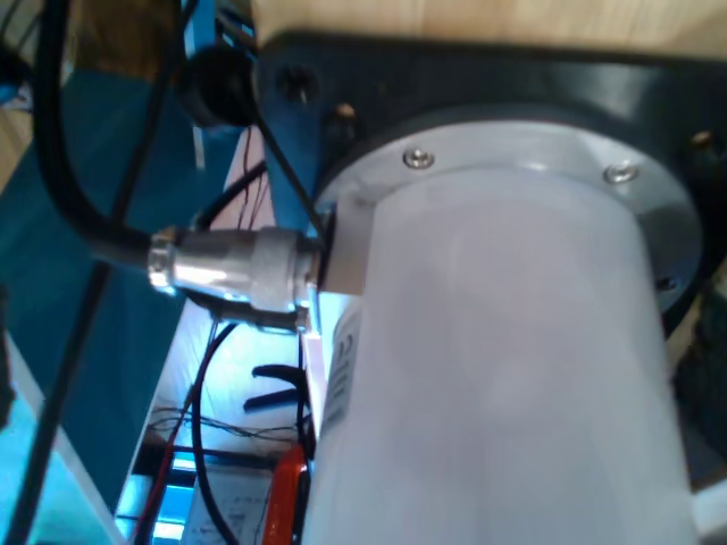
Between the metal connector at x=233, y=267 and the white arm housing at x=500, y=374, what's the distance? Use a full sentence.
The actual distance between the metal connector at x=233, y=267 and the white arm housing at x=500, y=374 is close to 8.7 cm.
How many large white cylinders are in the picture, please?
One
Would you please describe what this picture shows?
A close-up of a white cylindrical robot part with a screwed-down metal flange on a dark plate, with a cable plugged into its side and a cluttered, blurry workspace with wires behind it.
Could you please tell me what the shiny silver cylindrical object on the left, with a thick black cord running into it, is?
A metal cable connector
